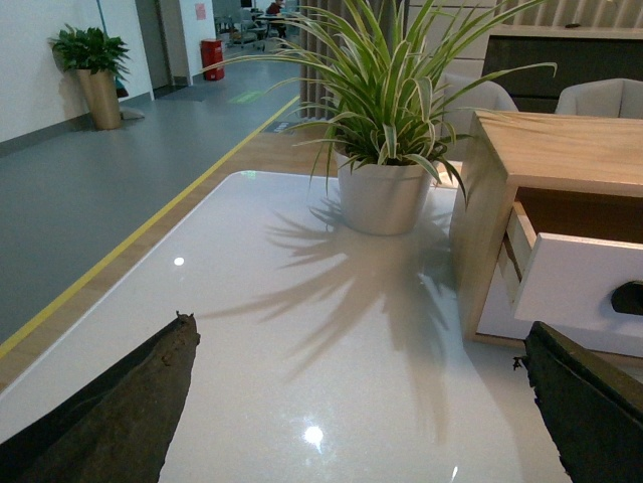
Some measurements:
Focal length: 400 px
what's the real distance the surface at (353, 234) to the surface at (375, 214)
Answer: 5.5 centimetres.
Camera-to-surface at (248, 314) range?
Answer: 51.6 centimetres.
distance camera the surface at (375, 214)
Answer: 66.6 centimetres.
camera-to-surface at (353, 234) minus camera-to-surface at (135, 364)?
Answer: 61.6 centimetres.
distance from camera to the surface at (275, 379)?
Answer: 42.5 centimetres.
